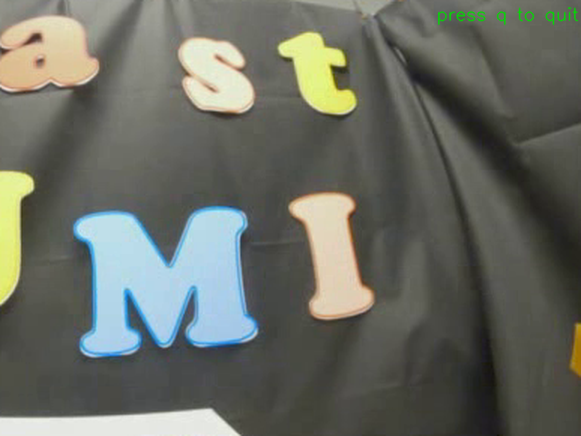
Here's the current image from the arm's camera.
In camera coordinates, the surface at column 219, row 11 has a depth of 131 cm.
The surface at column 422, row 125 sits 138 cm from the camera.
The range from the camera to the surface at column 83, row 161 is 96 cm.
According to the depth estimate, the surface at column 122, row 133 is 102 cm from the camera.
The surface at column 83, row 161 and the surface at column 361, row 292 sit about 73 cm from each other.
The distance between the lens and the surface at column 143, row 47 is 113 cm.
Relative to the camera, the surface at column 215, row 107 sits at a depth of 115 cm.
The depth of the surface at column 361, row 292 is 114 cm.
